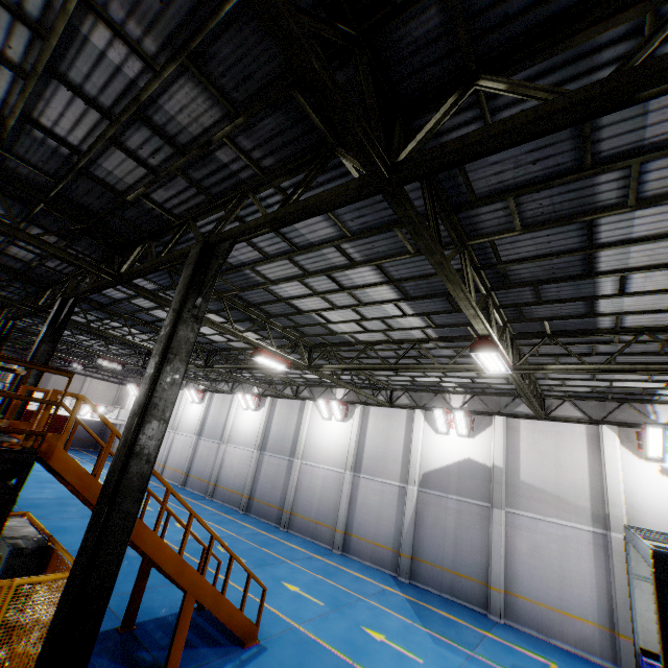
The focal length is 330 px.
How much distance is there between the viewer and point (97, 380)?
40.4 meters

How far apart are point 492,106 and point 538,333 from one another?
710 cm

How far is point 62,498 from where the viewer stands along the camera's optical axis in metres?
18.3

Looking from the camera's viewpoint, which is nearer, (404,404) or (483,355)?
(483,355)

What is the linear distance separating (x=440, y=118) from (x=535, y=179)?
2.02 metres

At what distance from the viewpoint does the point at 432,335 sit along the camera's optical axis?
433 inches

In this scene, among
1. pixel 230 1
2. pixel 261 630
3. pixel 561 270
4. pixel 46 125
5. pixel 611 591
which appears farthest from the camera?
pixel 611 591

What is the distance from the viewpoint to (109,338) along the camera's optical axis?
2145 centimetres

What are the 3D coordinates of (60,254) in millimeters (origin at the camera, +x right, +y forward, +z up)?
(-6152, 7500, 1793)

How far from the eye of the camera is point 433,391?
1830cm

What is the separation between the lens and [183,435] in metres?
30.4

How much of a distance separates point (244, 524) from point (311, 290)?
1735 cm

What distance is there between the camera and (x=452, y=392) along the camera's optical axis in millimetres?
17672

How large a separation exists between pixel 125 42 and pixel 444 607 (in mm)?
18648

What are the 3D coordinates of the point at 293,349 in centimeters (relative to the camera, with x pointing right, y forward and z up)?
(-179, 1489, -67)

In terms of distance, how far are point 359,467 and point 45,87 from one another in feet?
62.6

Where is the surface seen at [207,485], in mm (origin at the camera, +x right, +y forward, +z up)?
(-9896, 26062, -11850)

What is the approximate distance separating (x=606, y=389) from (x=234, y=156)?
50.0ft

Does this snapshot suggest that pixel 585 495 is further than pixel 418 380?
No

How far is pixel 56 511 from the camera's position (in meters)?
15.9

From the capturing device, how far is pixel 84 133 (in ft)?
18.0

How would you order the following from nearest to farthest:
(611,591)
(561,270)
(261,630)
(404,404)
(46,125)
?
(46,125) → (561,270) → (261,630) → (611,591) → (404,404)
